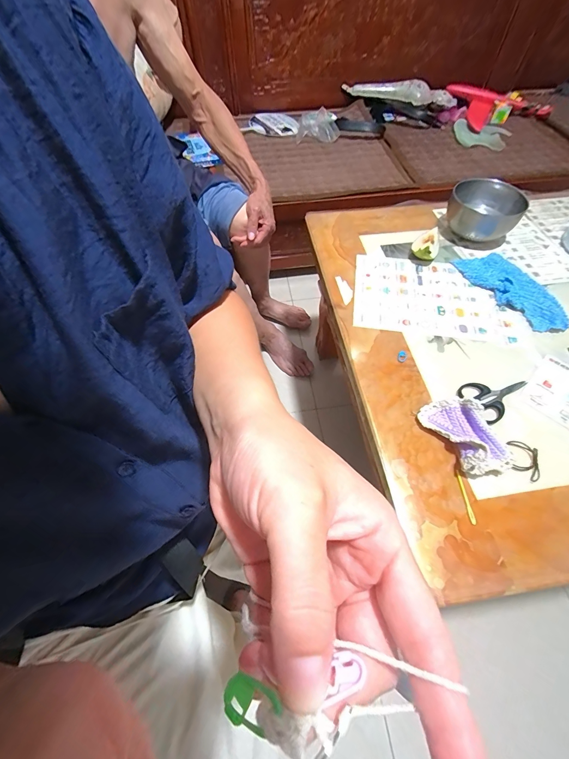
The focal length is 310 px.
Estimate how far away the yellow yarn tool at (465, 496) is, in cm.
41.8
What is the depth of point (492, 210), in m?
0.661
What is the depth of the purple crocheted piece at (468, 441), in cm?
44.4
